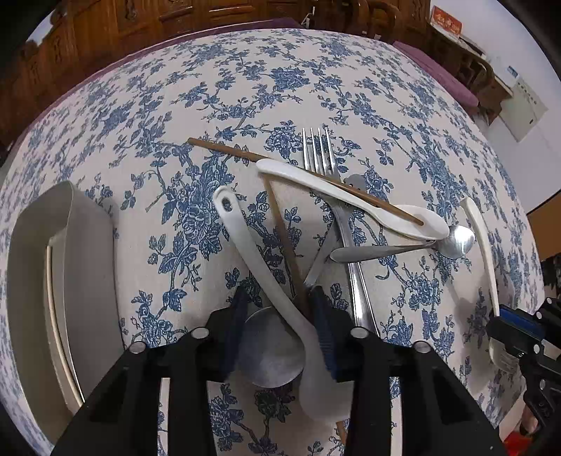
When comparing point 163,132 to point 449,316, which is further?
point 163,132

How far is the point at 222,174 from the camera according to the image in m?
0.158

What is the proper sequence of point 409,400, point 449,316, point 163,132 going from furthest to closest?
point 163,132 → point 449,316 → point 409,400

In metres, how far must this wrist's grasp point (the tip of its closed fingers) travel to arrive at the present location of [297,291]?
0.011

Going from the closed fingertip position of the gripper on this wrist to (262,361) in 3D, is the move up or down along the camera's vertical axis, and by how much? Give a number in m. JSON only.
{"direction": "down", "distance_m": 0.038}

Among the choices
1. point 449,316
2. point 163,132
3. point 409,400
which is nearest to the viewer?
point 409,400

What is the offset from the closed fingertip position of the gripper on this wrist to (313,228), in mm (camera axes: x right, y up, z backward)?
(23, 42, -16)

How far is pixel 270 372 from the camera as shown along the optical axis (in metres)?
0.109

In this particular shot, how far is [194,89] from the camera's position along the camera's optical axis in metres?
0.202

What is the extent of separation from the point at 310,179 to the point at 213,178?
2.93 inches

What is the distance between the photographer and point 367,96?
8.31 inches

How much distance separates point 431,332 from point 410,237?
0.077m

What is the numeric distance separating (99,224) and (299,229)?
14.9cm

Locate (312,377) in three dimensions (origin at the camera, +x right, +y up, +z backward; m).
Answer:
(0.017, -0.072, -0.094)

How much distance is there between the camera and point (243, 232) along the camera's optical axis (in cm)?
14.0

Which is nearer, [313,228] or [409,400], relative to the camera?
[409,400]

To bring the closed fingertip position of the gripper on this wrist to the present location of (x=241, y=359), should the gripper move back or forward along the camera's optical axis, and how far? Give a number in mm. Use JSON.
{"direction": "back", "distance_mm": 18}

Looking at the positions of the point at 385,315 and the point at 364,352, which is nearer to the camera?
the point at 364,352

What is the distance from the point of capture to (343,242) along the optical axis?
0.144 m

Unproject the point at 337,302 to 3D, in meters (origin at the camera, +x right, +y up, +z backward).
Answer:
(0.036, -0.041, -0.130)

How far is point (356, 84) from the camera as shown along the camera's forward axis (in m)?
0.220

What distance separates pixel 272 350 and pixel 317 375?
0.032m

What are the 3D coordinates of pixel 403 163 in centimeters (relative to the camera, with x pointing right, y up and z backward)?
(11.9, 7.2, -17.5)

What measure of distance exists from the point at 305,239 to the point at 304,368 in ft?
0.269

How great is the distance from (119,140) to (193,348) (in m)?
0.236

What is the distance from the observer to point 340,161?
0.168 metres

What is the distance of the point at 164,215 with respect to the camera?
14.4 centimetres
